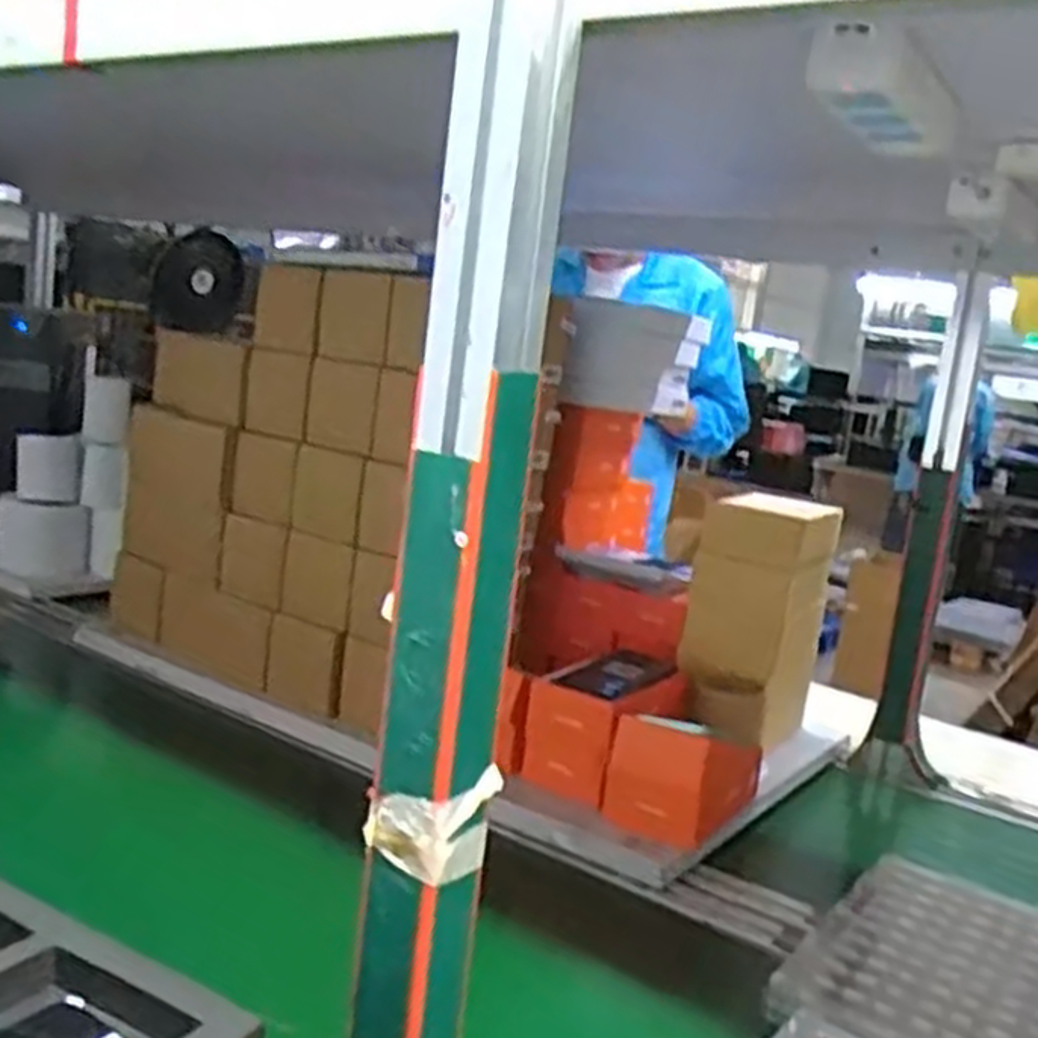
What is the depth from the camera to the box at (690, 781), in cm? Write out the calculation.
Edges: (607, 764), (751, 801)
Physical span across the line of sight ≈ 15.0 cm
Span in pixels = sqrt((751 - 607)^2 + (801 - 764)^2) = 149 px
Focal length ≈ 1080 px
Distance = focal length * physical span / span in pixels = 1080 * 15.0 / 149 = 108.7 cm
